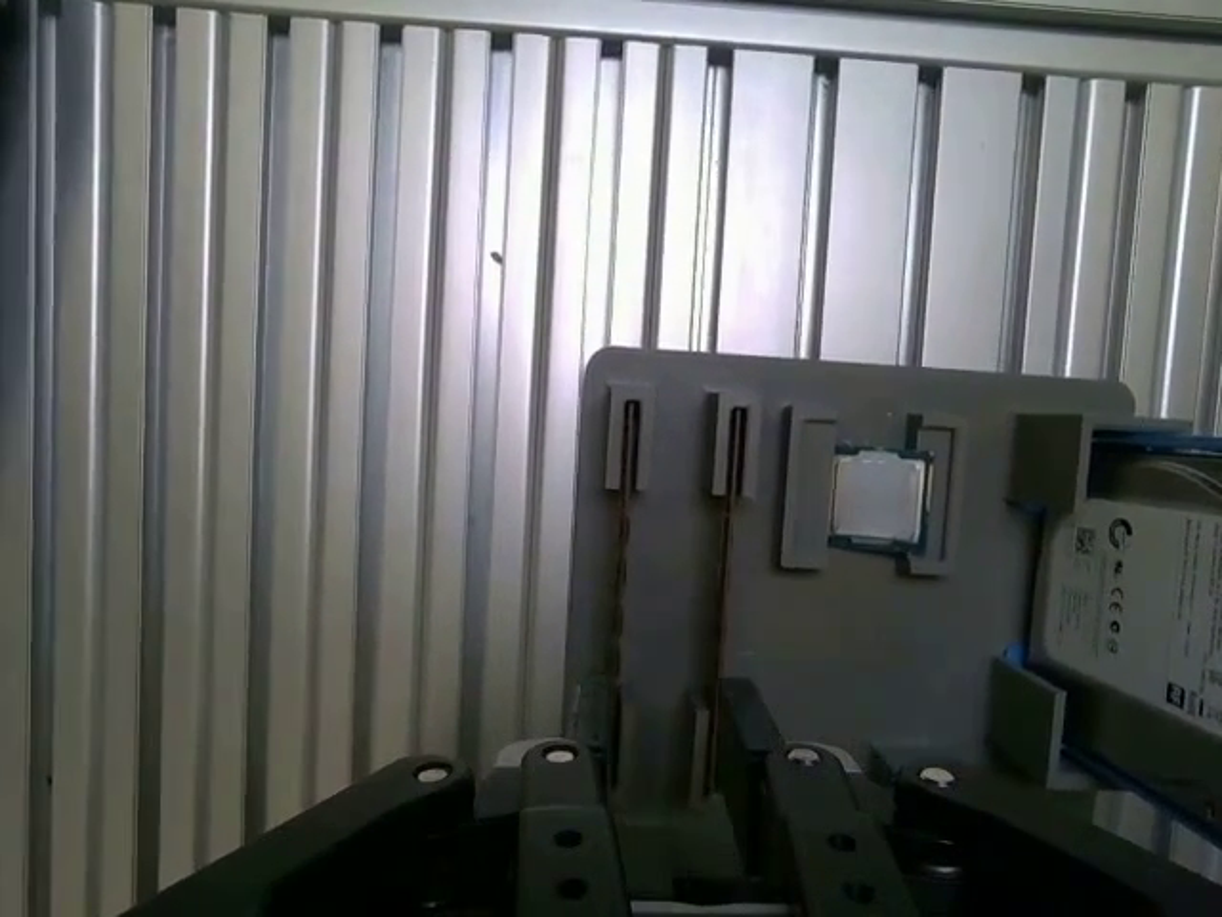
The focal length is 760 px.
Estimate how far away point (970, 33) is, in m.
0.276
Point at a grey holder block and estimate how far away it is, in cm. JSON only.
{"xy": [860, 667], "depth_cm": 28.2}
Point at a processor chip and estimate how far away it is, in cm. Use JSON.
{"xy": [881, 503], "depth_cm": 27.1}
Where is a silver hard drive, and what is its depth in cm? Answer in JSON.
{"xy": [1146, 591], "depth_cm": 22.5}
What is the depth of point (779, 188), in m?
0.278
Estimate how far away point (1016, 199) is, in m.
0.282
